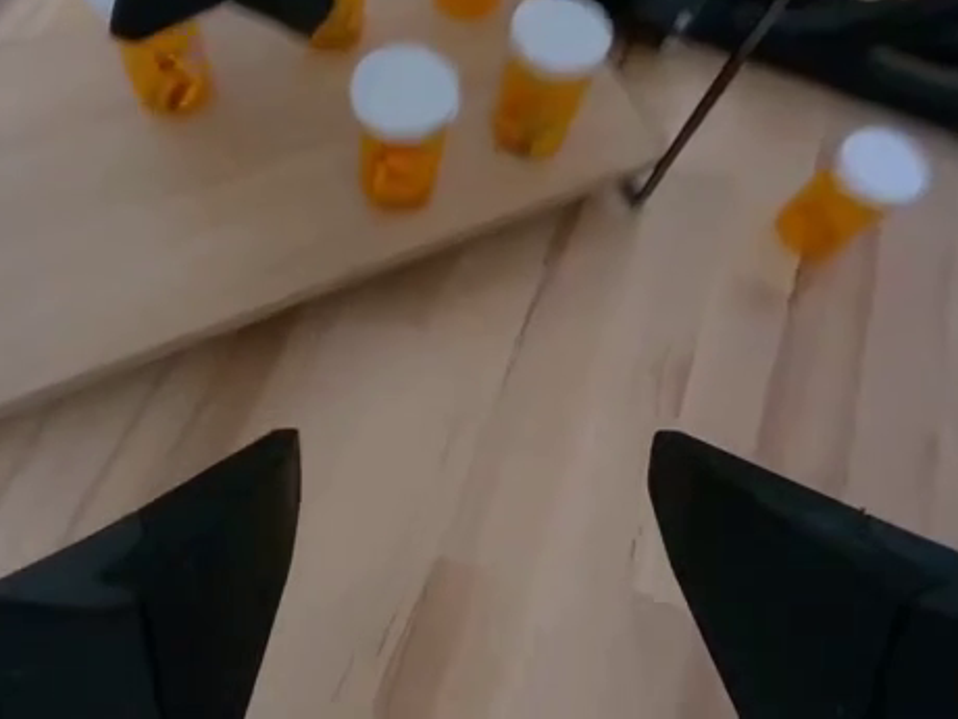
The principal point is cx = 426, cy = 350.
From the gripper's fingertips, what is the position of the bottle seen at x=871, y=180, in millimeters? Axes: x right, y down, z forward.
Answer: [218, -106, 231]
